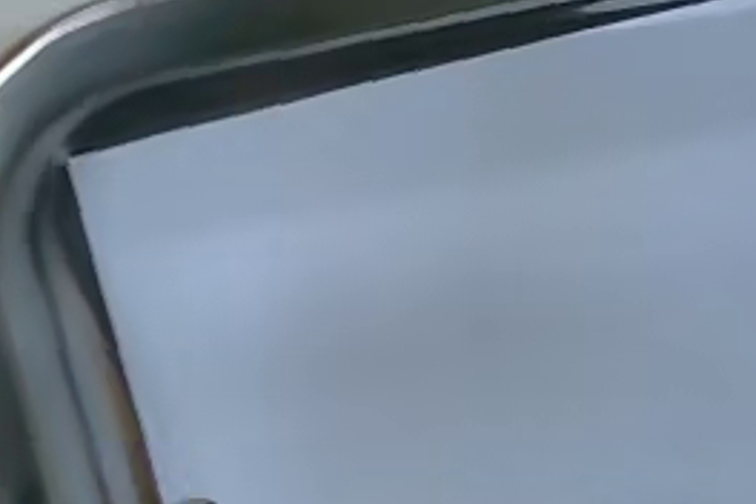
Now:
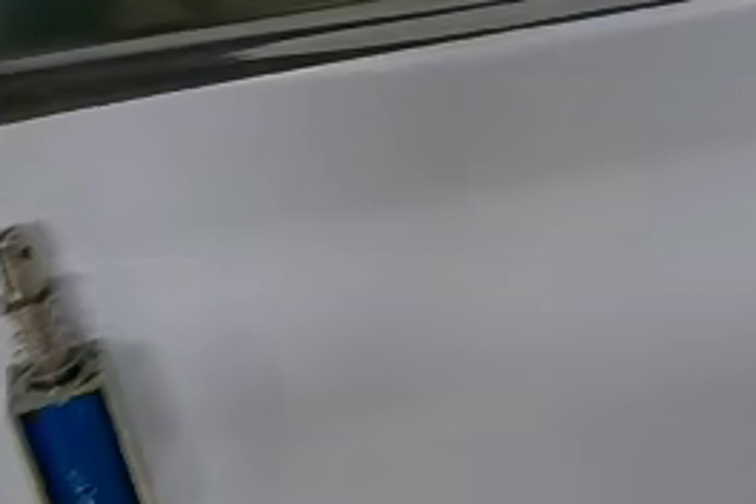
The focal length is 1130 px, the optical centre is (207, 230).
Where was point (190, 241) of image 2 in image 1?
[439, 197]
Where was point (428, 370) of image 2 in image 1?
[649, 306]
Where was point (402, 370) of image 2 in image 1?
[626, 306]
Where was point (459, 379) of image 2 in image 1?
[678, 313]
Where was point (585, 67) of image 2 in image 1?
out of view
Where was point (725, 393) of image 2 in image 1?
out of view
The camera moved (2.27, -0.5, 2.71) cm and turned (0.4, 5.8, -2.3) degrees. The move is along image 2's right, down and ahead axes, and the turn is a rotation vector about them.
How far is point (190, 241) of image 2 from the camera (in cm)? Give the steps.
In image 1: (439, 197)
Lens distortion: small
With the camera's turn undone = (439, 197) rotated by (-0.4, -5.8, 2.3) degrees = (323, 212)
Shift in x = 323 − 190 = 133 px
Pixels from centre = 323 − 207 = 116 px
Depth = (focal length × move right − pixels from centre × move ahead) / shift = (1130 × 2.27 − 116 × 2.71) / 133 = (2565.1 − 314.36) / 133 = 2250.74 / 133 = 16.9 cm
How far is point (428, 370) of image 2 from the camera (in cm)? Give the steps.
In image 1: (649, 306)
Lens distortion: small
With the camera's turn undone = (649, 306) rotated by (-0.4, -5.8, 2.3) degrees = (519, 326)
Shift in x = 519 − 428 = 91 px
Pixels from centre = 519 − 207 = 312 px
Depth = (focal length × move right − pixels from centre × move ahead) / shift = (1130 × 2.27 − 312 × 2.71) / 91 = (2565.1 − 845.52) / 91 = 1719.58 / 91 = 18.9 cm
